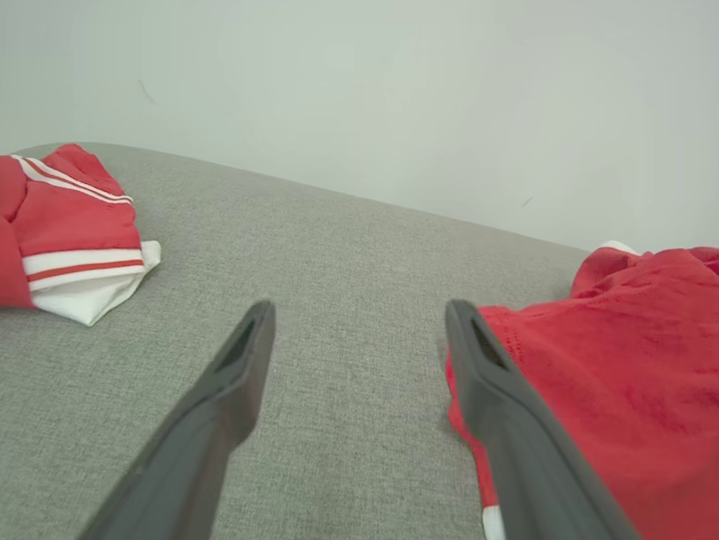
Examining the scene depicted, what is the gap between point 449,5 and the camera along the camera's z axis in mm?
532

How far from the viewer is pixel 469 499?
18.2 centimetres

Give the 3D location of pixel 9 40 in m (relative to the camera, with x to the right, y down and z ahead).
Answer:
(-0.451, -0.296, 0.539)

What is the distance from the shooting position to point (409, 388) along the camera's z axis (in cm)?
22.4

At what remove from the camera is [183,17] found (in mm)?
534

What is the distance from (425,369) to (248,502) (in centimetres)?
11.7

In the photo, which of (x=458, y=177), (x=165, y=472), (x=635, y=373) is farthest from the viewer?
(x=458, y=177)

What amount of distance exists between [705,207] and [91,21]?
889 mm

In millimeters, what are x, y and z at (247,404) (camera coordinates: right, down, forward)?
(-23, 27, 83)

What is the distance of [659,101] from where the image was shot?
578 mm

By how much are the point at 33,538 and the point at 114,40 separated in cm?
59.4

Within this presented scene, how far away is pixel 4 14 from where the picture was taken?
0.526 m

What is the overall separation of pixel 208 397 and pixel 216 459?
11 mm

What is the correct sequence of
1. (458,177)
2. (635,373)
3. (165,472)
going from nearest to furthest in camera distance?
(165,472), (635,373), (458,177)

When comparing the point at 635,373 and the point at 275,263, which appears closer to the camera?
the point at 635,373

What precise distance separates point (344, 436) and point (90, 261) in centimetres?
15.7

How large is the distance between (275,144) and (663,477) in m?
0.558

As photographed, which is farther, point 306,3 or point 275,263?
point 306,3

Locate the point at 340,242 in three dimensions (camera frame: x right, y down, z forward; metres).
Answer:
(-0.016, -0.021, 0.337)

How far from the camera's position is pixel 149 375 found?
0.636 feet

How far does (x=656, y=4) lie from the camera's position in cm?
52.9

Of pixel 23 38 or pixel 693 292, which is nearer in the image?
pixel 693 292

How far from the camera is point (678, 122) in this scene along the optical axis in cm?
58.9
